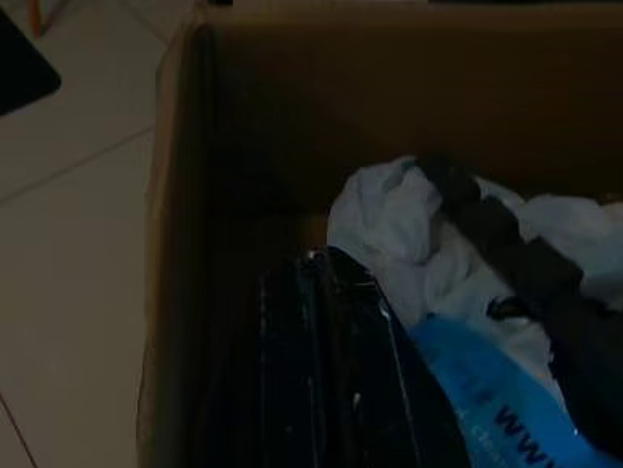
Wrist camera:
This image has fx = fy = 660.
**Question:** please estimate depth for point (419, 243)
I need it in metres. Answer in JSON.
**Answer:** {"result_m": 0.370}

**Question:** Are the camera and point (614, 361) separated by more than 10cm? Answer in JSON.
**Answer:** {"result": true}

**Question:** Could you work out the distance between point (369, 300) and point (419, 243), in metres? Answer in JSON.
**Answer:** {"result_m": 0.290}

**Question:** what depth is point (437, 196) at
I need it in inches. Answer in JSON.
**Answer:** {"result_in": 15.6}

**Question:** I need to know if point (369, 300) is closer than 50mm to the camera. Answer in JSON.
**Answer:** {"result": false}

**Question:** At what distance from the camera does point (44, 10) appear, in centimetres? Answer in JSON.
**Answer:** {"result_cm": 128.8}

